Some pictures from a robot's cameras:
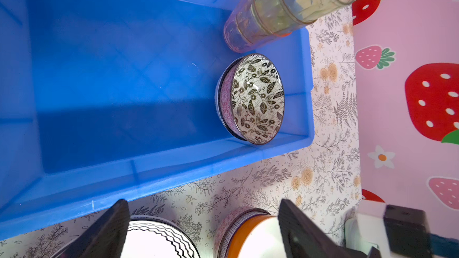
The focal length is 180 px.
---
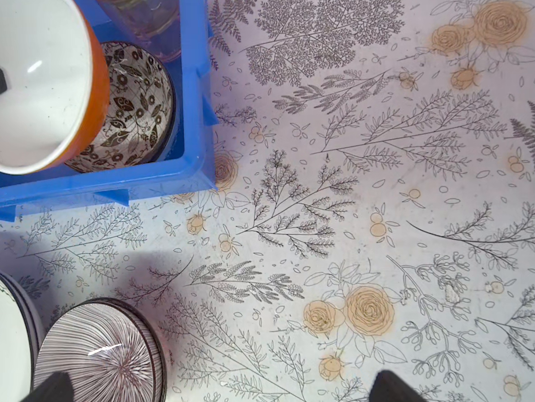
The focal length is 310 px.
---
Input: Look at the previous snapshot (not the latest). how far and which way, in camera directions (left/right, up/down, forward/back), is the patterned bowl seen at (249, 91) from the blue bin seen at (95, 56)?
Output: Right 0.215 m / down 0.036 m / forward 0.071 m.
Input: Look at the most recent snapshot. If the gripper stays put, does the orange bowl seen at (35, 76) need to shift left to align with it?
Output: No.
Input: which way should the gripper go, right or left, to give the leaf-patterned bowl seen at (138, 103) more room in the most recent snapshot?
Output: Right.
